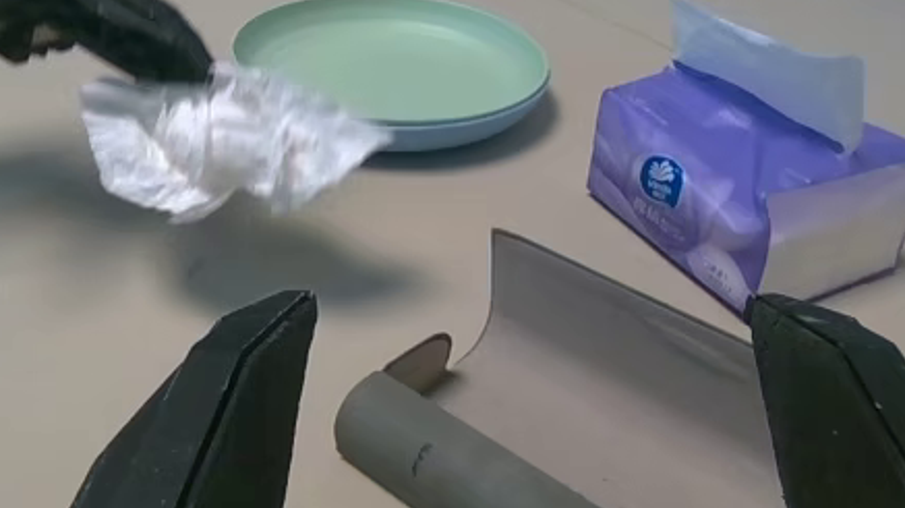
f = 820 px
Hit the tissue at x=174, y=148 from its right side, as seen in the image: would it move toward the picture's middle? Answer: no
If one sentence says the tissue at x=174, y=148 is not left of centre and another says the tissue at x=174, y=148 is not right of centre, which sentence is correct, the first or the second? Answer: the second
